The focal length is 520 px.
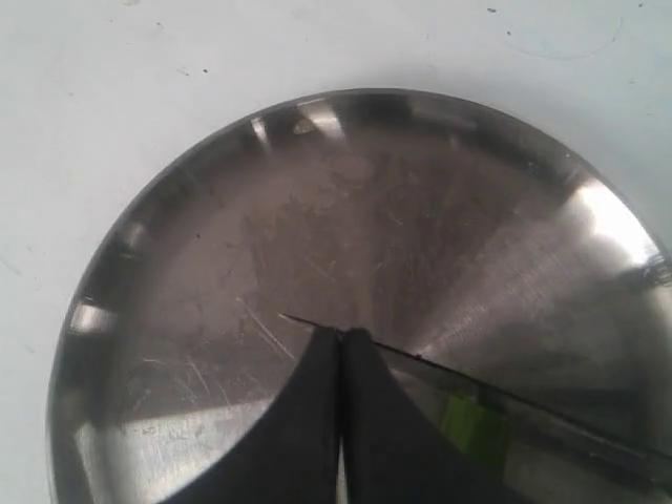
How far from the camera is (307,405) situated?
0.271 ft

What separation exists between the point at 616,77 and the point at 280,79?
0.546 feet

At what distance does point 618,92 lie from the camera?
25.2 cm

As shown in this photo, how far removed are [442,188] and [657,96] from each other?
113 mm

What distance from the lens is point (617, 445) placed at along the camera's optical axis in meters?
0.207

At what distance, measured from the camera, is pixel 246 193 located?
9.87 inches

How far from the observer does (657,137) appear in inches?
9.61

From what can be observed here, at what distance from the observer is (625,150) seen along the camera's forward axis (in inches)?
9.58

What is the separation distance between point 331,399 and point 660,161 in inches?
8.82

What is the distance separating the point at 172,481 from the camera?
0.713ft

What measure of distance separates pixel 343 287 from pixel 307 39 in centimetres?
13.7

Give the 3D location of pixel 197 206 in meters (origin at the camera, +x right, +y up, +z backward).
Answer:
(-0.066, 0.011, -0.249)

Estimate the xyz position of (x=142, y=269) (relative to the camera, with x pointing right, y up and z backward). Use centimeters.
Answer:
(-8.9, -1.9, -24.2)

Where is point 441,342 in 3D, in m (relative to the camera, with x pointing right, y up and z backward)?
(0.046, -0.049, -0.224)

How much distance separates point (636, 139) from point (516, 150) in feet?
0.189

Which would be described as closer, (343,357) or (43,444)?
(343,357)

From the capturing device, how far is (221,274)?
246 mm

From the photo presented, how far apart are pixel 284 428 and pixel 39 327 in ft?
0.700

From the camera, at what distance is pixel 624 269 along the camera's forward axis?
224mm

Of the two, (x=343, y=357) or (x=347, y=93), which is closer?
(x=343, y=357)

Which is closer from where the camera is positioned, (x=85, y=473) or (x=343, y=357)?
(x=343, y=357)
